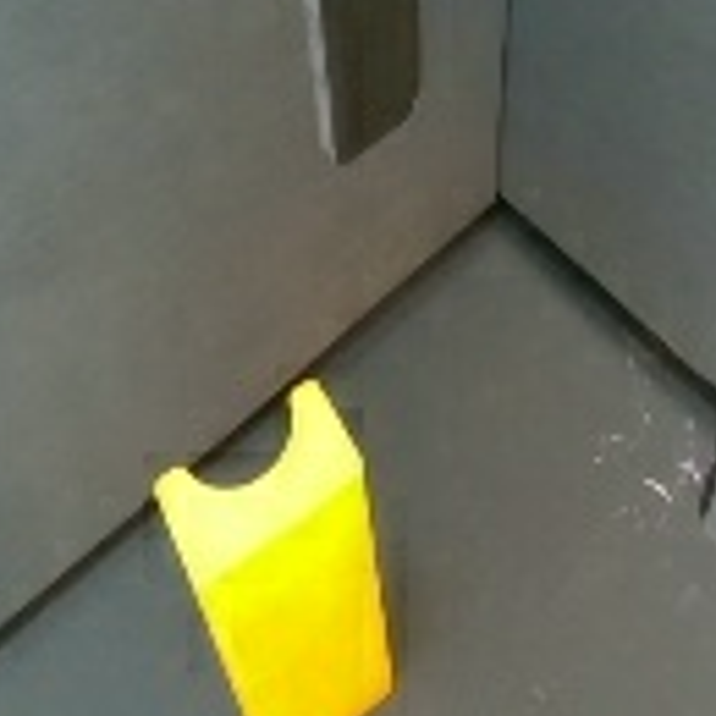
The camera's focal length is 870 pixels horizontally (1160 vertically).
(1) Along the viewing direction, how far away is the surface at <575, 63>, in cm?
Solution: 38.9 cm
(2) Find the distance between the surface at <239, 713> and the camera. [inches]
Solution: 11.9 in
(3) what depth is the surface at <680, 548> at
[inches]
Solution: 12.4 in
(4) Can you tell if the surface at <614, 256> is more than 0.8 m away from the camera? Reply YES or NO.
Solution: NO
